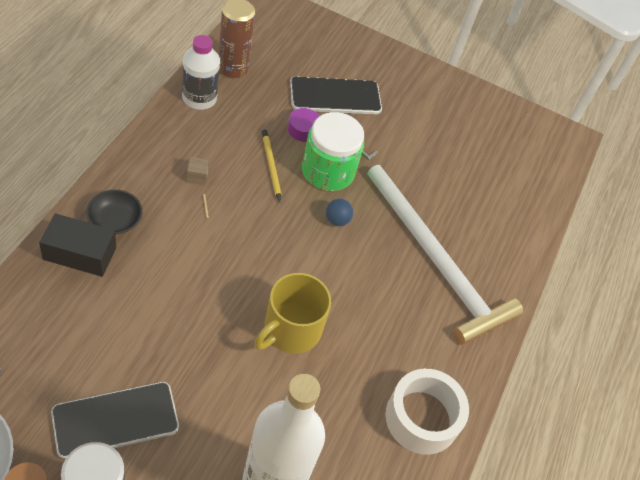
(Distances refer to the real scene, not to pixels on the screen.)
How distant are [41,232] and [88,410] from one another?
289 mm

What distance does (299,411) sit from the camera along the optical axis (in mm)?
816

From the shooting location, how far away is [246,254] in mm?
1241

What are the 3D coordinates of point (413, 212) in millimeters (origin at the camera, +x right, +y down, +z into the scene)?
(144, -42, 1302)

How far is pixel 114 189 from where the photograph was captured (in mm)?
1244

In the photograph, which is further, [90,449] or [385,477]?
[385,477]

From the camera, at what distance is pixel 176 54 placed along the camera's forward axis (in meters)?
2.381

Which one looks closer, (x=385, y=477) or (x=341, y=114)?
(x=385, y=477)

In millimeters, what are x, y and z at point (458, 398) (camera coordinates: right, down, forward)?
(182, 208, 1108)

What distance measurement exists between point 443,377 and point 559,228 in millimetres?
385

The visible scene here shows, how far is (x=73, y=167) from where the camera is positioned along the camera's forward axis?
2.105 m

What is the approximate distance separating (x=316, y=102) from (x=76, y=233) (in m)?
0.476

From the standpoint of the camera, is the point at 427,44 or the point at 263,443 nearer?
the point at 263,443

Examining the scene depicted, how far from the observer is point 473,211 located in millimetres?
1355

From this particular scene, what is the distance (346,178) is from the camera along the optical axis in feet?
4.302

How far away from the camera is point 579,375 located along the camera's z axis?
1.992 m

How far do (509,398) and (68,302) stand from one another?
3.718 ft
